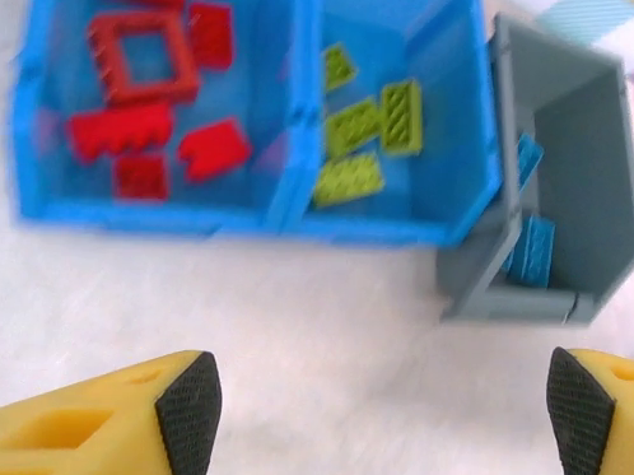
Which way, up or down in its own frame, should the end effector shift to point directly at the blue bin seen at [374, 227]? down
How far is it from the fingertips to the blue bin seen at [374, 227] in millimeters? 285 millimeters
